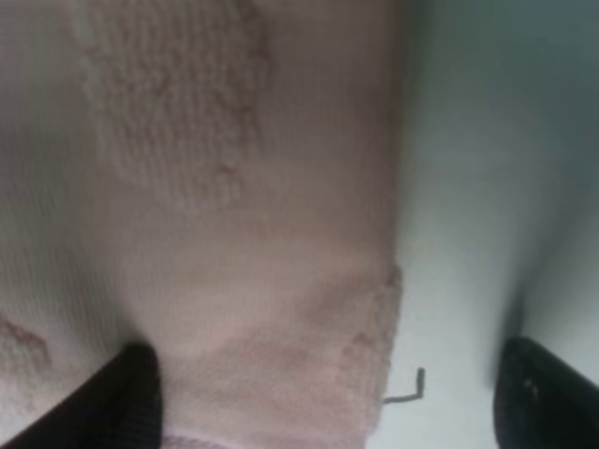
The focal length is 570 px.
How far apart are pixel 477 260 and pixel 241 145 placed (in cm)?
4.7

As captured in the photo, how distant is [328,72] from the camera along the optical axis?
0.086 metres

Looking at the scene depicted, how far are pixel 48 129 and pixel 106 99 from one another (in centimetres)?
1.2

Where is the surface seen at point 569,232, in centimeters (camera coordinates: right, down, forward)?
(4.7, 0.2, 9.9)

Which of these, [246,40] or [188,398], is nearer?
[246,40]

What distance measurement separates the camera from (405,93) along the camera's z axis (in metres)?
0.087

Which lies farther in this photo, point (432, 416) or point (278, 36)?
point (432, 416)

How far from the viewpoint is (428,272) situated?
0.104m

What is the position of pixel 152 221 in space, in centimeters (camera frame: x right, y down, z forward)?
(-2.6, 0.0, 10.1)

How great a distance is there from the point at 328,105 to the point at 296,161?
1.1 centimetres

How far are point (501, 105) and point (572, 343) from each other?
5.3 centimetres

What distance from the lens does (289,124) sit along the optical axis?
0.299ft

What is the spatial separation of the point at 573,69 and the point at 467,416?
75mm

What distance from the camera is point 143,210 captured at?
10.0 cm

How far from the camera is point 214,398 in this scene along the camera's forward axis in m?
0.121

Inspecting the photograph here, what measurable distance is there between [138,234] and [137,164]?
14 mm

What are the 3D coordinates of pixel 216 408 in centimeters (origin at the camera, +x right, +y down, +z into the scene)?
(-1.7, 4.0, 12.2)

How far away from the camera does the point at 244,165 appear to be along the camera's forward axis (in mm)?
95

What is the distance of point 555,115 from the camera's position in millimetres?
88

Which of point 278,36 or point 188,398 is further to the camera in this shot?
point 188,398

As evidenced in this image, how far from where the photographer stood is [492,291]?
10.5 cm
